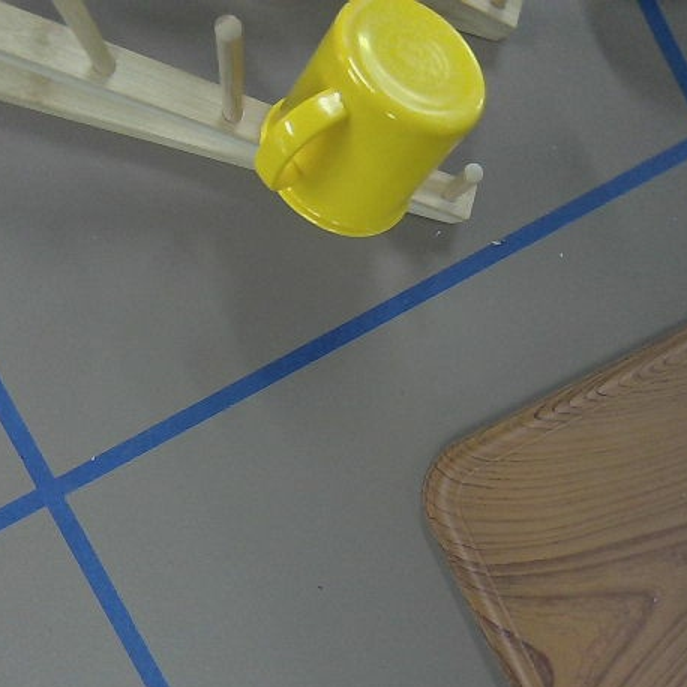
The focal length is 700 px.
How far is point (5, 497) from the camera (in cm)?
35.3
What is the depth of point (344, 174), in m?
0.28
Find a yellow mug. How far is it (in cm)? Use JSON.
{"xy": [386, 98], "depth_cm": 24.8}
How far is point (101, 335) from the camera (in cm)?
35.6
